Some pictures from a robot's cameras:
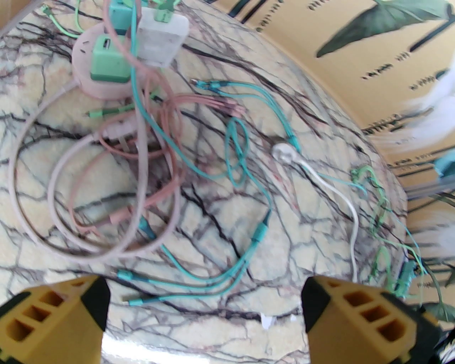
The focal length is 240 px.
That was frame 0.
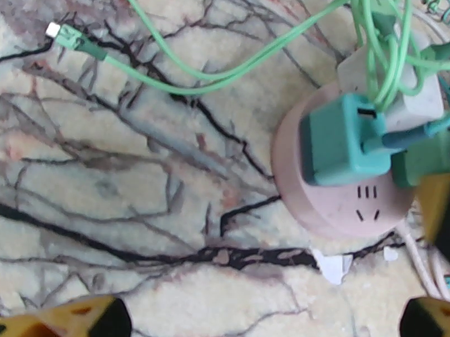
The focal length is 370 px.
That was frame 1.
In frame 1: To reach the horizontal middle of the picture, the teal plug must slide left.
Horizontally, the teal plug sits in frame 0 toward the left.
